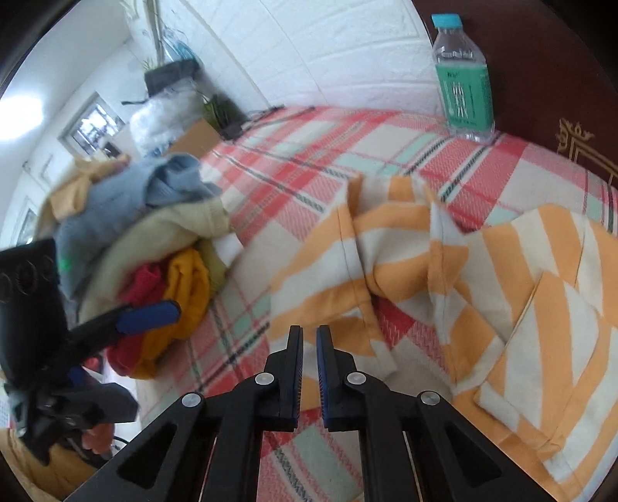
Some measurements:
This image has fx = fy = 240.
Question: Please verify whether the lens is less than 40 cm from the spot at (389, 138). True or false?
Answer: True.

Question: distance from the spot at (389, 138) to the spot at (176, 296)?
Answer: They're about 30.5 cm apart.

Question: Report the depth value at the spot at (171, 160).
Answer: 18.3 cm.

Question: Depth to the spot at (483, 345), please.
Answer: About 9.7 cm.

